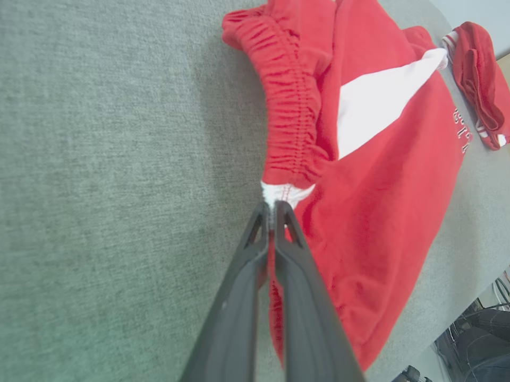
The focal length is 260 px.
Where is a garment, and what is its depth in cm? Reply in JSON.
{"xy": [481, 81], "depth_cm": 32.6}
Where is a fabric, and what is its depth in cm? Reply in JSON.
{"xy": [96, 100], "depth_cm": 10.9}
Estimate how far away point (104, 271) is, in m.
0.100
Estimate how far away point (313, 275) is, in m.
0.071
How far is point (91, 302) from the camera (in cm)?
9.6
